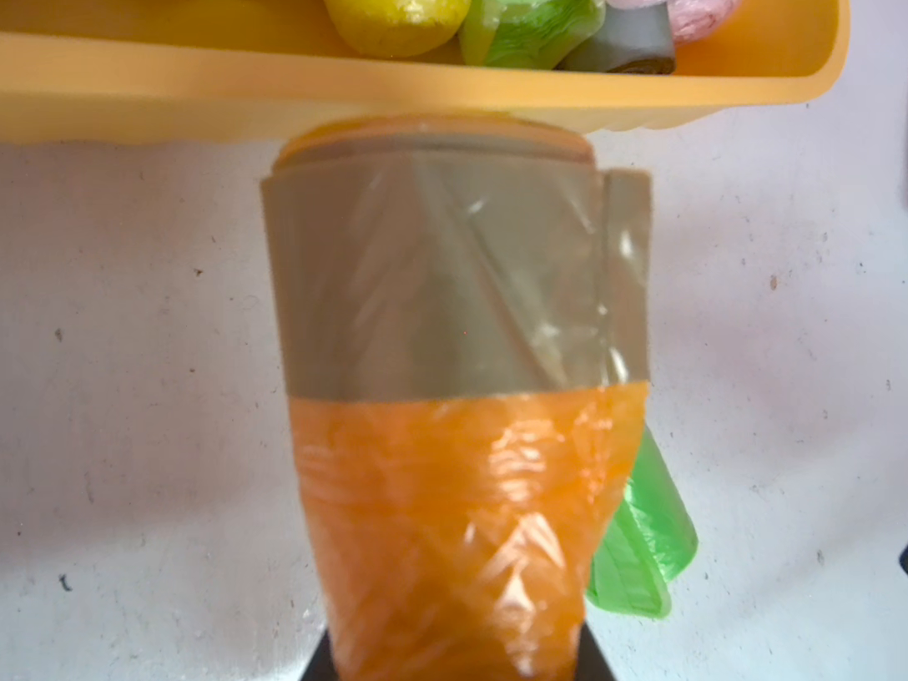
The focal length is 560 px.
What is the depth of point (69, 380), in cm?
13.8
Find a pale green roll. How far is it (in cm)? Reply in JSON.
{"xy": [509, 35], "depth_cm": 18.7}
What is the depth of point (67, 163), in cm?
14.3
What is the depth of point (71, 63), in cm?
8.4
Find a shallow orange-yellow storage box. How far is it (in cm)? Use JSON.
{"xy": [119, 59], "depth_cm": 8.7}
